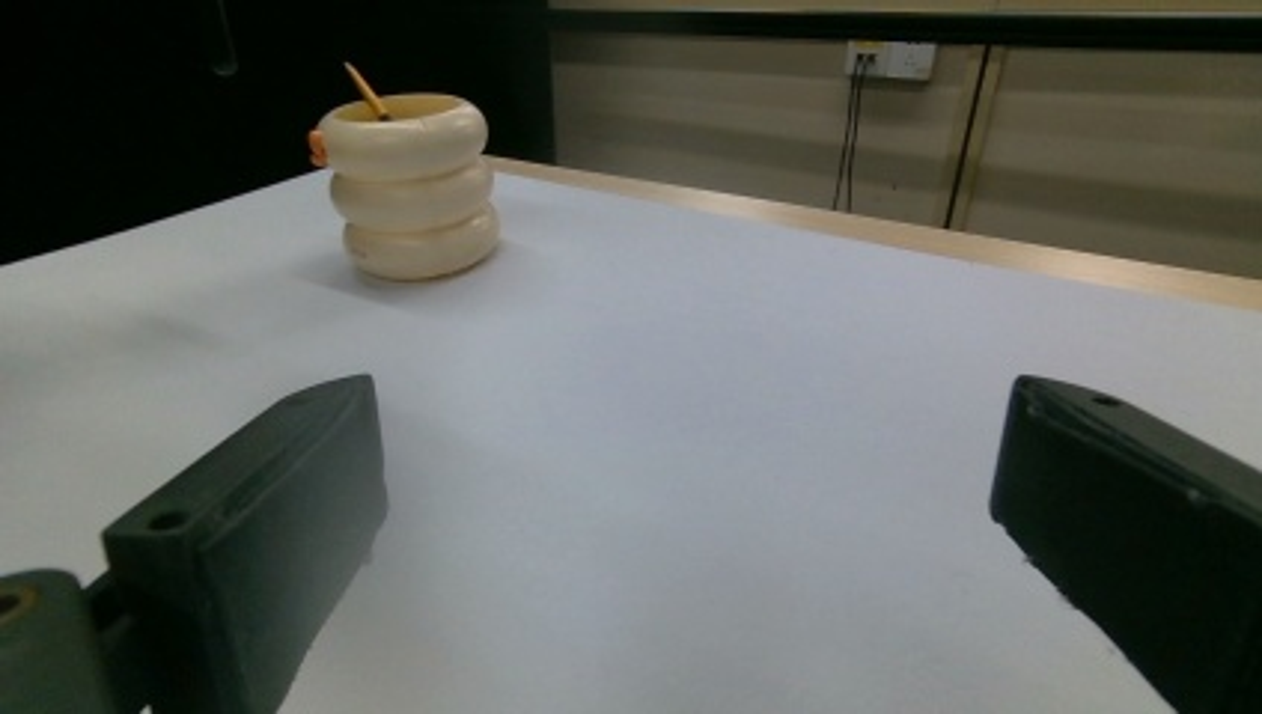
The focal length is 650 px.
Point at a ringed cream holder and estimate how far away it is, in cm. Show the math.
Pixel: (415, 179)
Edge pixels: (331, 200), (493, 172)
Size in the image = √((493 - 331)² + (200 - 172)²) = 164 px
Physical size ≈ 9.9 cm
Distance = focal length × physical size / size in the image = 650 × 9.9 / 164 = 39.2 cm
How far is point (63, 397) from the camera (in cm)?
31.8
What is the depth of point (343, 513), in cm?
7.9
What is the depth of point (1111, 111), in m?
1.218
